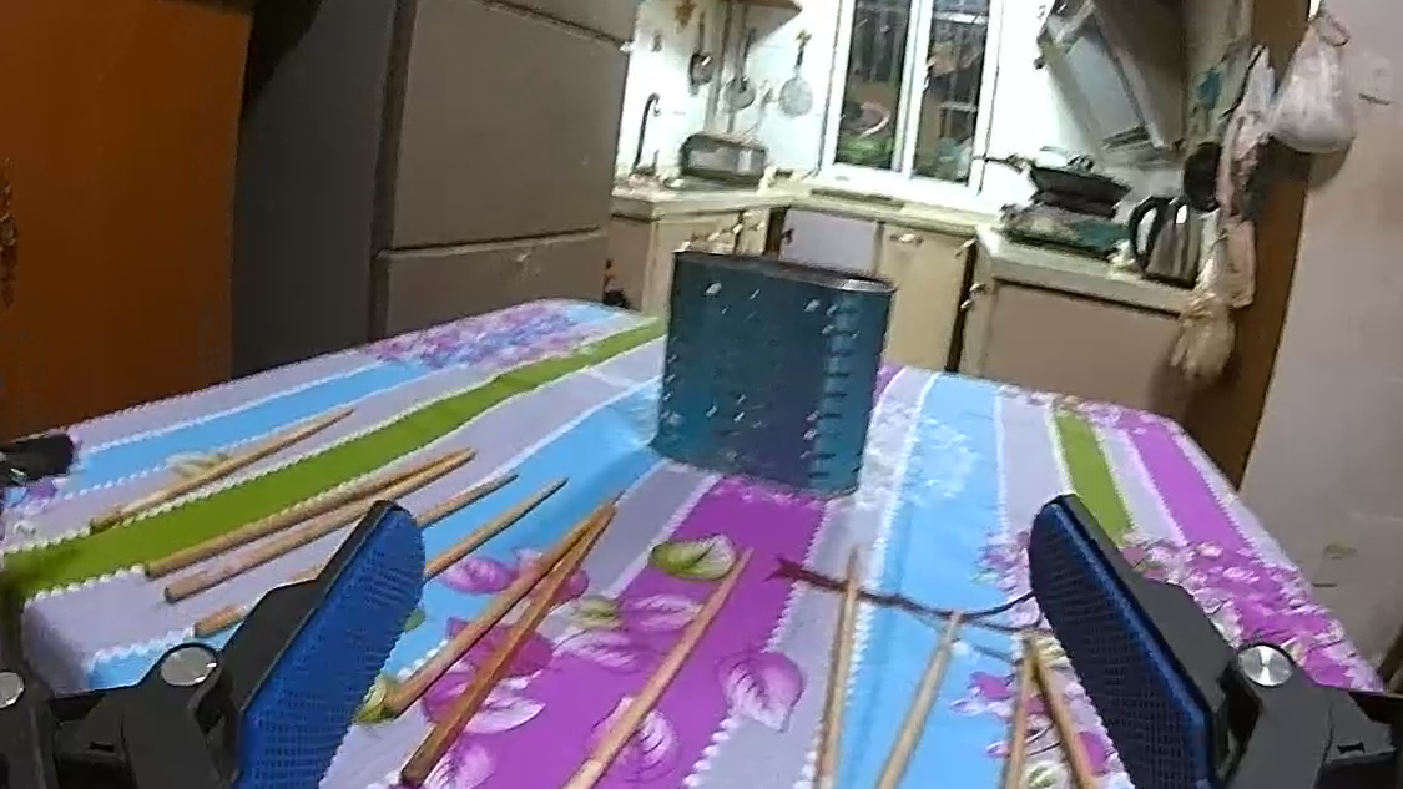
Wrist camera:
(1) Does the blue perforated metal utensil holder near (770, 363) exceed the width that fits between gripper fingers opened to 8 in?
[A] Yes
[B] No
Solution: [B] No
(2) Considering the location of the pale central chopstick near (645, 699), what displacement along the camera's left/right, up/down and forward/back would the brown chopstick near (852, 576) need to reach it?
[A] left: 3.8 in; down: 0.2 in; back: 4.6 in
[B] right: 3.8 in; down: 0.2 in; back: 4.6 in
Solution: [A] left: 3.8 in; down: 0.2 in; back: 4.6 in
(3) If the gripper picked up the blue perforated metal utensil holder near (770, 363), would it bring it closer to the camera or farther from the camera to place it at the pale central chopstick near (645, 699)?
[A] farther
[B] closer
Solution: [B] closer
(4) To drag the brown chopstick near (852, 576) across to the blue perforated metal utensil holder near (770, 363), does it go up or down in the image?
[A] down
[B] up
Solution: [B] up
